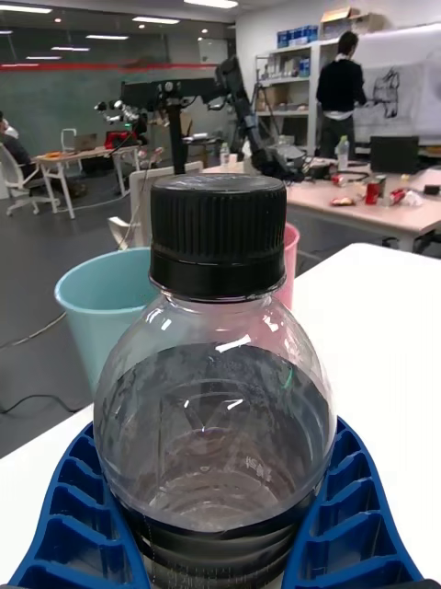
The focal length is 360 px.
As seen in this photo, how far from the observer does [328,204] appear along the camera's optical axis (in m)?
1.72

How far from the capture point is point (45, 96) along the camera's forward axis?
6.08 meters

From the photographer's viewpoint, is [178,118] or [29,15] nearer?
[178,118]

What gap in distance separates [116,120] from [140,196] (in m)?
4.48

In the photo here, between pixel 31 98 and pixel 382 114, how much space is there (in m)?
5.71

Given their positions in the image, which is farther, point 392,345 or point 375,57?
point 375,57

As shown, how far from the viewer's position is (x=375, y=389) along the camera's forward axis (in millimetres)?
519

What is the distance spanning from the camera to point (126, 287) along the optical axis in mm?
490

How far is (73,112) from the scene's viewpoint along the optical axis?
6424 mm

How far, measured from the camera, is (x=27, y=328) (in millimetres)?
2369

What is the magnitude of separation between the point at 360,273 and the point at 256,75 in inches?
315.46

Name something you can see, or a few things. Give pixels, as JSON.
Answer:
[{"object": "bottle", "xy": [216, 405]}]

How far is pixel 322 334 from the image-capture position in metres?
0.66

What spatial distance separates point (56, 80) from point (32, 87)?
0.44 metres

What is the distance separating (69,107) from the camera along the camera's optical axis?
635.0 centimetres

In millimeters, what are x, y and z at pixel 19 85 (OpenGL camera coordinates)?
(-3244, 3444, -5820)

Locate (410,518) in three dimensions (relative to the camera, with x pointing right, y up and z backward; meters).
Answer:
(0.190, -0.220, -0.352)

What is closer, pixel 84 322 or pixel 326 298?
pixel 84 322
